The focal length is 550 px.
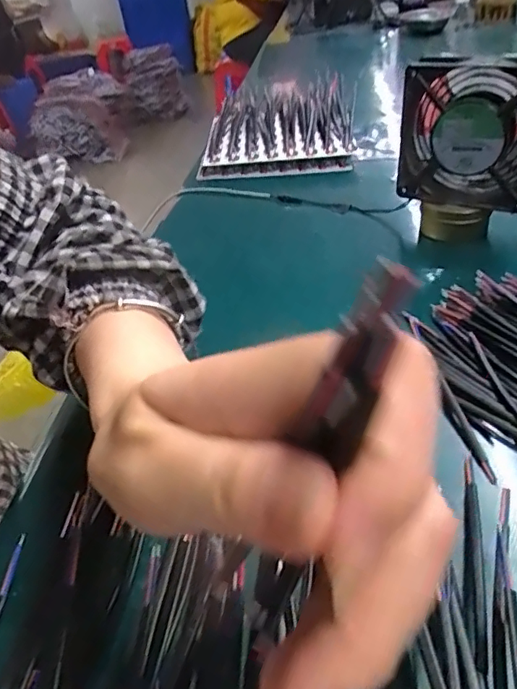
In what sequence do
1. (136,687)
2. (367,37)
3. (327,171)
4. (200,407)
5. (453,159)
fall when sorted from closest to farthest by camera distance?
(200,407)
(136,687)
(453,159)
(327,171)
(367,37)

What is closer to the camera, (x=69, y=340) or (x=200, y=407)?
(x=200, y=407)

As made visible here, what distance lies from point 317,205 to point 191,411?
0.533m

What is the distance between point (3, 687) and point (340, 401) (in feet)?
0.727

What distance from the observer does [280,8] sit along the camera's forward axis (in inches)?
99.81

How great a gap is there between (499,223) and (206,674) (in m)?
0.446

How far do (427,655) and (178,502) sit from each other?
13.3 cm

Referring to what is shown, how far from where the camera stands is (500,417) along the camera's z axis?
332 mm

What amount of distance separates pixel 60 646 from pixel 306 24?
2.002 metres

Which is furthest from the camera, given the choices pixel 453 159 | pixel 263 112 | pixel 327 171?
pixel 263 112

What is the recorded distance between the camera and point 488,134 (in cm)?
47.6

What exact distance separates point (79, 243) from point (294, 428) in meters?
0.212

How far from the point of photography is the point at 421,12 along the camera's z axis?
125.4 centimetres

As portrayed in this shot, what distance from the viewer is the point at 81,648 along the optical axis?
24.0 centimetres

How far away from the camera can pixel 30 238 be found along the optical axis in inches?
11.27

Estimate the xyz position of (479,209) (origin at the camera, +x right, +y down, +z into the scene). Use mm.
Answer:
(201, -123, 506)

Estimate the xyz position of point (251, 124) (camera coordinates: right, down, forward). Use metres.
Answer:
(-0.011, -0.327, 0.819)

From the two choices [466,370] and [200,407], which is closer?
[200,407]

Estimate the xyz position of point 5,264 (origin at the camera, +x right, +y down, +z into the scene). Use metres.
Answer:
(-0.136, -0.043, 0.293)

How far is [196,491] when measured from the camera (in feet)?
0.405

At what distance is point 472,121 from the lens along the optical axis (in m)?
0.485

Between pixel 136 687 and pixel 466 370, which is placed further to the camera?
pixel 466 370

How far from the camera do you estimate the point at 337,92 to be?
2.800 feet
